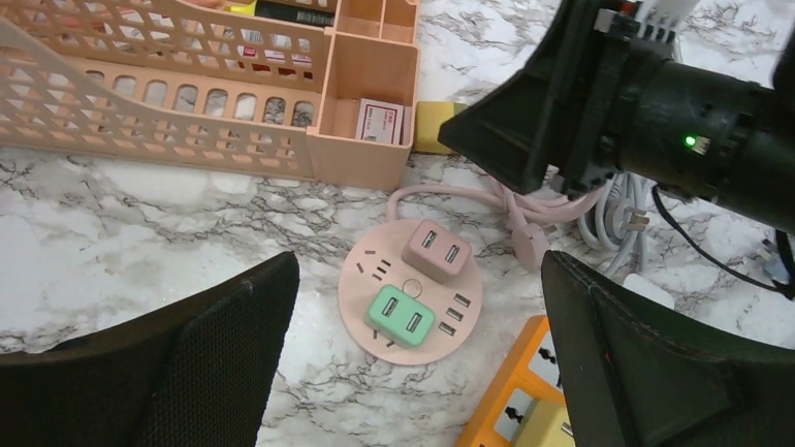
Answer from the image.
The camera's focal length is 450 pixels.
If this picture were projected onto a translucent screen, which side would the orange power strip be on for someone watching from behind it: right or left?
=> Left
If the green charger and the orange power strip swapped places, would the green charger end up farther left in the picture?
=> No
